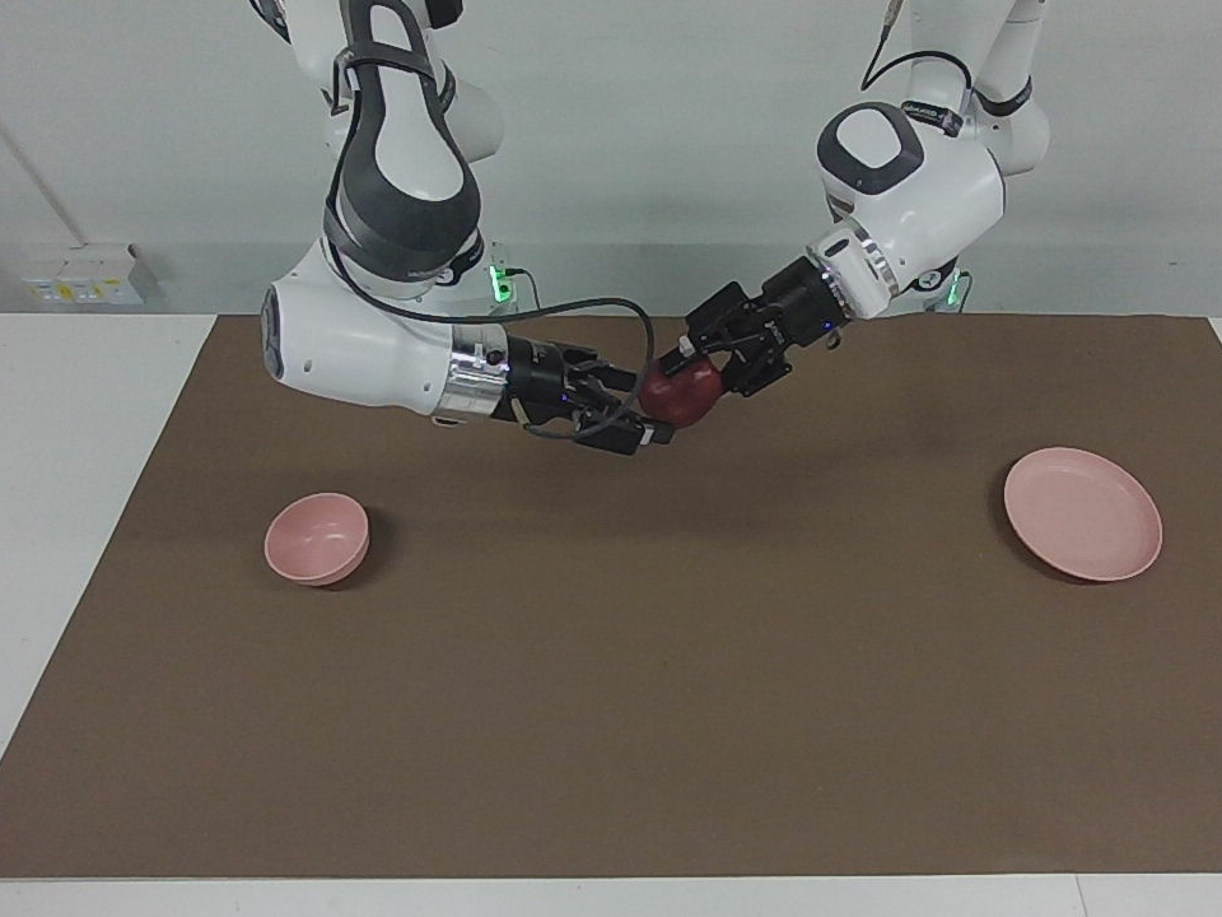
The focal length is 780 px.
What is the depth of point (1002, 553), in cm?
99.0
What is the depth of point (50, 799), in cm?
80.8
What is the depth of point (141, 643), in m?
0.911
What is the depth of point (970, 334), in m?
1.217
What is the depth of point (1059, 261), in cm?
199.6
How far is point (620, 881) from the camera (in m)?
0.774
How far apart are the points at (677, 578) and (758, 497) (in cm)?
16.3
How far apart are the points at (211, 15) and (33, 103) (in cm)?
46.8
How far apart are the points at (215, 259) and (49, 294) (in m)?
0.407
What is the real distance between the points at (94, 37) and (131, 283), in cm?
60.0
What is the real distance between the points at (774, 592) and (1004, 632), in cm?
27.4
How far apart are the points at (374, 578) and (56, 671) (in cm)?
35.3
